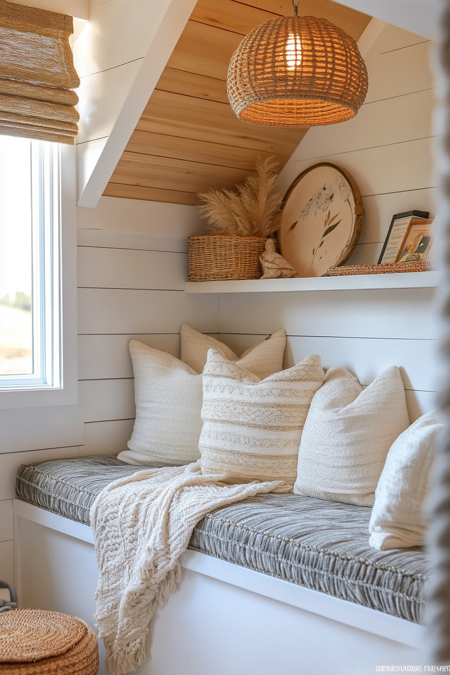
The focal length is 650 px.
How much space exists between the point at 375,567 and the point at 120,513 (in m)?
0.84

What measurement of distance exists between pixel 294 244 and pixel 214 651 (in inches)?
61.2

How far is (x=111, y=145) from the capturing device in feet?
7.68

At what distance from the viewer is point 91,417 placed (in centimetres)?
260

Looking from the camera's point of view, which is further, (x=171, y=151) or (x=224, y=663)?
(x=171, y=151)

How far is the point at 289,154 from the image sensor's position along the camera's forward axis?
2.74m

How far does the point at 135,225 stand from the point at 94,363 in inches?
23.4

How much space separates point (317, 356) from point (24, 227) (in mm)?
1225

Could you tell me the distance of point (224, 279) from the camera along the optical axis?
269 cm

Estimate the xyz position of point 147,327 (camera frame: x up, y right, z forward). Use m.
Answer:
(0.04, -0.33, 2.76)

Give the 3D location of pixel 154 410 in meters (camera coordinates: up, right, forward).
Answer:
(-0.28, -0.28, 2.54)

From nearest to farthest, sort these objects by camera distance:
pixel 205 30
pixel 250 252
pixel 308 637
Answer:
1. pixel 308 637
2. pixel 205 30
3. pixel 250 252

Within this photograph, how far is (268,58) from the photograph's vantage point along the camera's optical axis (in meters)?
1.65

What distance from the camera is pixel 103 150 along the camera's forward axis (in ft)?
7.72

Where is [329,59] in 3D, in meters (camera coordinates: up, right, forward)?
(0.70, 0.26, 1.63)

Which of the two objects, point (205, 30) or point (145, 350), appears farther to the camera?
point (145, 350)

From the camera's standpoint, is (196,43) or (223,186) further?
(223,186)

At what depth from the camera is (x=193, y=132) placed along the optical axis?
254 centimetres

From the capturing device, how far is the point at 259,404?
7.11 feet

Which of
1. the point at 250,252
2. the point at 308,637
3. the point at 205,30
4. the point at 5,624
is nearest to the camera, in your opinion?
the point at 308,637

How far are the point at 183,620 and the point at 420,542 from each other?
0.72 meters

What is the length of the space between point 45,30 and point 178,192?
0.79 m

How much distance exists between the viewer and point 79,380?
8.38ft
